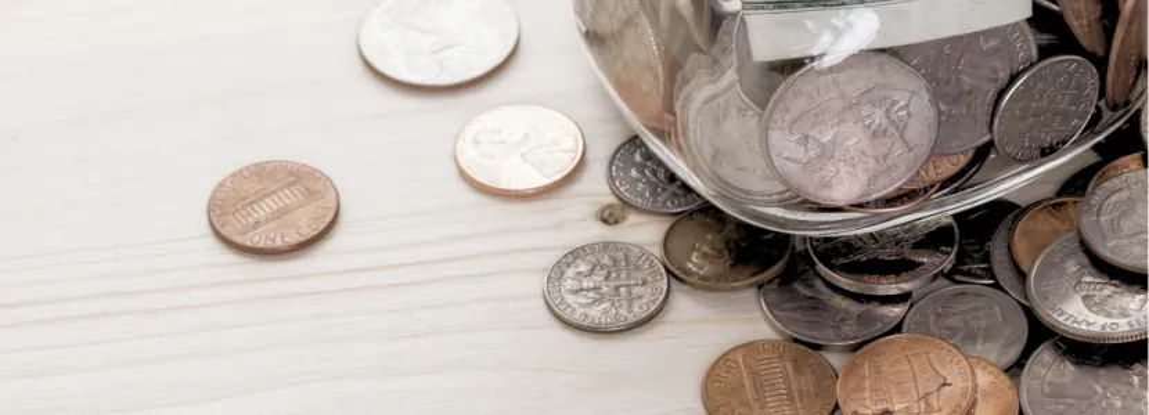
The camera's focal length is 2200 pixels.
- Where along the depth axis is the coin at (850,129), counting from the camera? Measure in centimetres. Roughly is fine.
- Estimated at 31 centimetres.
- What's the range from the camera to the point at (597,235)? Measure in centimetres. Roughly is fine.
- Close to 35 centimetres.
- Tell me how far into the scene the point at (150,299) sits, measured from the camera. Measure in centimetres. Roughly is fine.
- Around 34 centimetres.
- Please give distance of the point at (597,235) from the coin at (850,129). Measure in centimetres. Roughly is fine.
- Just about 5 centimetres.
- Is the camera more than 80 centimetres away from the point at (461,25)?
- No.
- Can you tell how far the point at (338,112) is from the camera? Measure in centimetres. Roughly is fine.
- 37 centimetres, roughly.
